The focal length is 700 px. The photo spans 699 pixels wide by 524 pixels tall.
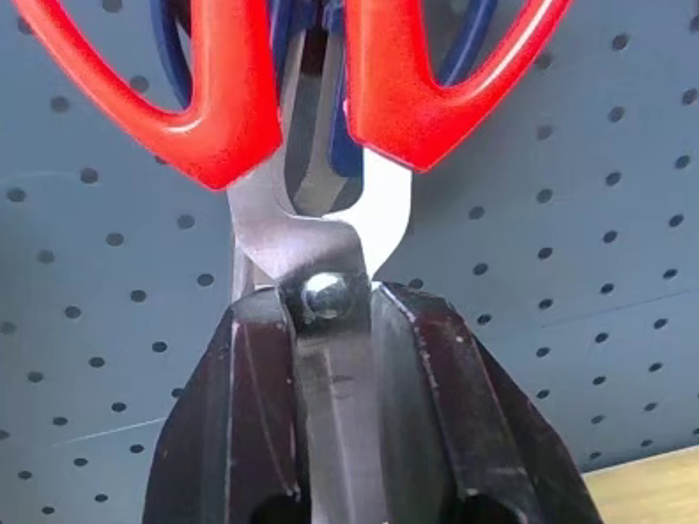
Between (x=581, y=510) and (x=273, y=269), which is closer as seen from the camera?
(x=581, y=510)

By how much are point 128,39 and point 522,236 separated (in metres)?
0.149

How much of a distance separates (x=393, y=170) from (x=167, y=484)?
2.08 inches

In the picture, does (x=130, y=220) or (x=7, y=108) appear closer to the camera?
(x=7, y=108)

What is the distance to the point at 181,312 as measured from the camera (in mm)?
247

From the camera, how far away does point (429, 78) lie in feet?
0.271

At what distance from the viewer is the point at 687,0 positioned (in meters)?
0.219

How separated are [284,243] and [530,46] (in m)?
0.042

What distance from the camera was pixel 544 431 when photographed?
0.075m

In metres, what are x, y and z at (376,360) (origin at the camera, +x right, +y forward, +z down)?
(0.004, 0.099, 0.014)

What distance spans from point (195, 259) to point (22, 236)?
0.057 meters

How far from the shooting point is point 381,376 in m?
0.097

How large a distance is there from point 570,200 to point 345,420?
0.557 feet

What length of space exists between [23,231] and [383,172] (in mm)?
161

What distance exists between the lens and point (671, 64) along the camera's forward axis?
229mm

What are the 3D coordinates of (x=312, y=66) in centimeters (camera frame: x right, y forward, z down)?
(-0.9, 16.8, -4.7)

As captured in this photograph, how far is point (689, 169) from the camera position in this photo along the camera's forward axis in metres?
0.253

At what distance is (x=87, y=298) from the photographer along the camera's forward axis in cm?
23.6

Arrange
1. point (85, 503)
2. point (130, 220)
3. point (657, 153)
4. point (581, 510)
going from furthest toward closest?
point (85, 503)
point (657, 153)
point (130, 220)
point (581, 510)

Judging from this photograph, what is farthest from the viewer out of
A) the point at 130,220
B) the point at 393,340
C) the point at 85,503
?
the point at 85,503

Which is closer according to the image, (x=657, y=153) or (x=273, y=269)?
(x=273, y=269)

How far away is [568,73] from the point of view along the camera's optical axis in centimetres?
22.4

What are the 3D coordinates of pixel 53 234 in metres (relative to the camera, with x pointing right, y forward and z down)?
(-0.097, 0.220, -0.009)
